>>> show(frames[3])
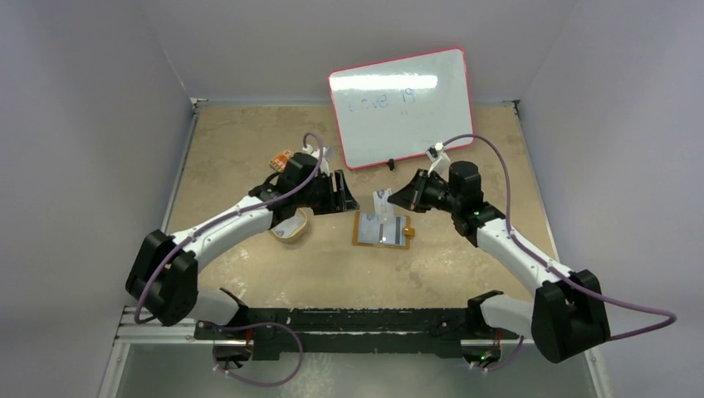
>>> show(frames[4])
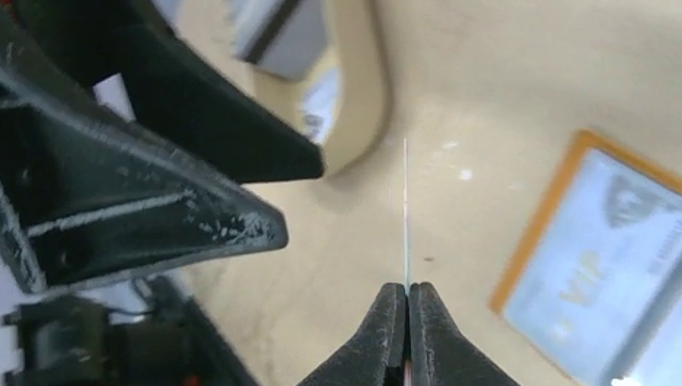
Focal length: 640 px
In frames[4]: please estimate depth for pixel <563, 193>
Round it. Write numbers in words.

Twenty-nine centimetres

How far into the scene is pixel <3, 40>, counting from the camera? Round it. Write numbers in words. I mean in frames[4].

Nineteen centimetres

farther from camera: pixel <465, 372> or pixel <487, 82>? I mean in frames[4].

Pixel <487, 82>

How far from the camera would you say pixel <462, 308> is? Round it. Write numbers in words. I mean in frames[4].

Thirty-four centimetres

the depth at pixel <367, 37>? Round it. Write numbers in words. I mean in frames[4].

Forty-one centimetres

